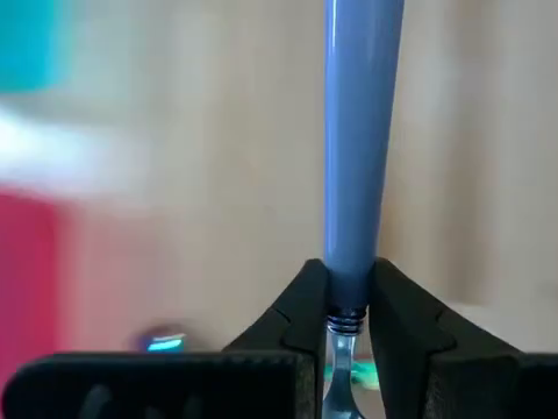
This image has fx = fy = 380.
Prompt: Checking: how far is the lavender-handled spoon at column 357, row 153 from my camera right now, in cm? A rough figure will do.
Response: Looks like 8cm.

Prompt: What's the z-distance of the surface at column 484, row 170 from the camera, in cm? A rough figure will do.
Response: The camera is 20cm from the surface at column 484, row 170.

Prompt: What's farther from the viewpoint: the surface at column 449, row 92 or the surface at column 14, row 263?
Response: The surface at column 14, row 263.

